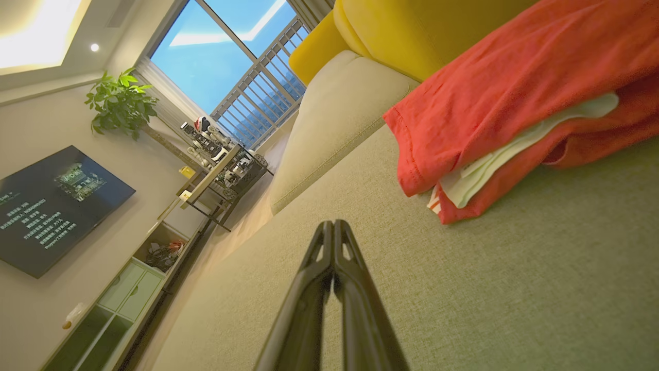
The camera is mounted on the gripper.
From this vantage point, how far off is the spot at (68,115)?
I'd estimate 265.2 cm.

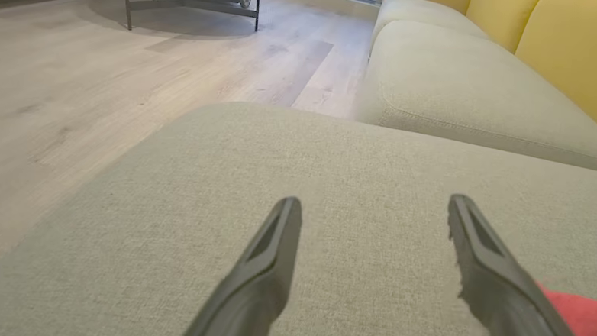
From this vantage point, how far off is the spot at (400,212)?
I'd estimate 31.7 cm.

